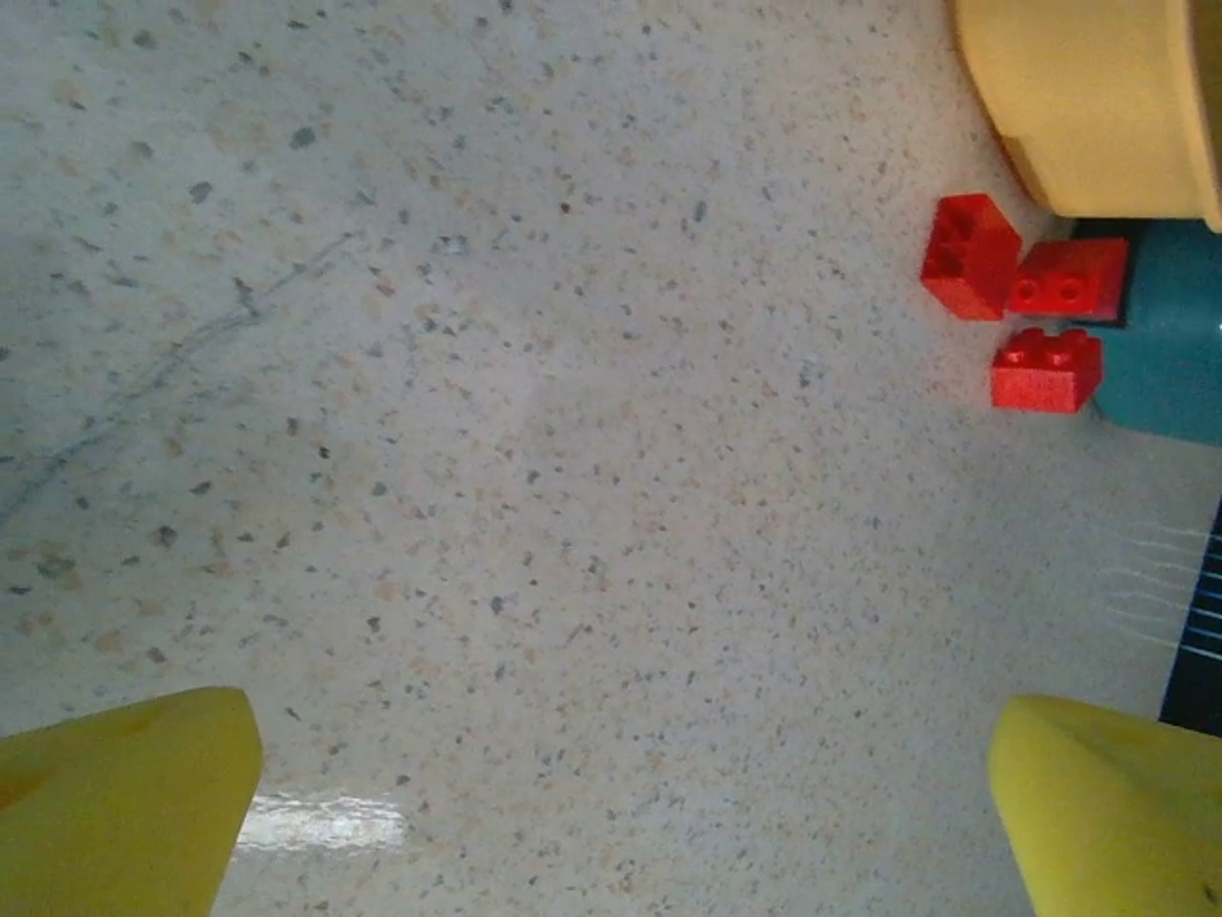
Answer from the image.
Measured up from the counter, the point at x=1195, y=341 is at 5.6 cm.
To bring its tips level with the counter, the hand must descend 6.7 cm.
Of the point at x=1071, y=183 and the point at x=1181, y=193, the point at x=1181, y=193 is higher.
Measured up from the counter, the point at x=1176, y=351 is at 4.9 cm.
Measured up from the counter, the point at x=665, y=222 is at 0.0 cm.
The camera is 13.0 cm above the counter.
